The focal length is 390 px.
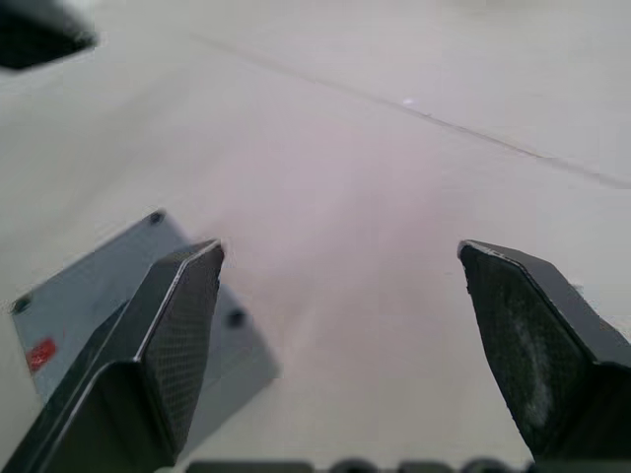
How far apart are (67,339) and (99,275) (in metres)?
0.028

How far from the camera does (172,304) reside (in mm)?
67

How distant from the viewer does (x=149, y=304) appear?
0.214ft

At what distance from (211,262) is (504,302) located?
6.6cm

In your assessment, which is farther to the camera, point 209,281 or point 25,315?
point 25,315

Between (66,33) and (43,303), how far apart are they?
4.03 inches

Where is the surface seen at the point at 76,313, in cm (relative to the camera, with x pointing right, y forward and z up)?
(-9.8, 15.4, -3.3)

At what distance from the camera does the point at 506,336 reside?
7.7 cm

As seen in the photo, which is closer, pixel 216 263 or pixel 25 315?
pixel 216 263

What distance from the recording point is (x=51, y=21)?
125 mm

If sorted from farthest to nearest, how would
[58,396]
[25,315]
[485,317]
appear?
[25,315], [485,317], [58,396]

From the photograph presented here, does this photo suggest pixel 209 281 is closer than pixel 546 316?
No

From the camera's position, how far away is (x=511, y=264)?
0.253 feet

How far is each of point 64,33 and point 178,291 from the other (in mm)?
114

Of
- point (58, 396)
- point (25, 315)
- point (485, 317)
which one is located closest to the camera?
point (58, 396)

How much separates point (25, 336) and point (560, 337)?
0.177 m

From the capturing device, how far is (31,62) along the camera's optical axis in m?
0.128

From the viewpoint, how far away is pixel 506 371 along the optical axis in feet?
0.253

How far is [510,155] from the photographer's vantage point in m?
0.253

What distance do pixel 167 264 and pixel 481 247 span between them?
0.232ft

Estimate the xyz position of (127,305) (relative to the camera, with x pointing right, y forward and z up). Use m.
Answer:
(-0.032, 0.065, -0.012)

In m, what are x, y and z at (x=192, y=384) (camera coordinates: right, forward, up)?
(-0.024, 0.074, -0.029)

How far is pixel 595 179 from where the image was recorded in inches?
9.01
